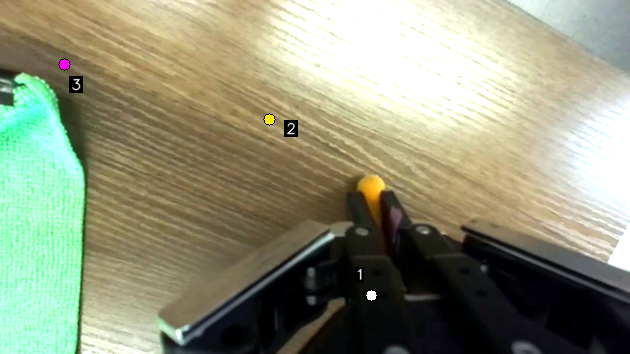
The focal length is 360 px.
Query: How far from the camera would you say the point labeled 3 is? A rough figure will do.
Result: About 16 cm.
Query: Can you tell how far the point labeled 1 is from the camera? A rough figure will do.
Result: Approximately 9 cm.
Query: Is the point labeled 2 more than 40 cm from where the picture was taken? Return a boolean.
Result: False
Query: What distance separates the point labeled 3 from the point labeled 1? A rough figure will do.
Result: The distance is about 16 cm.
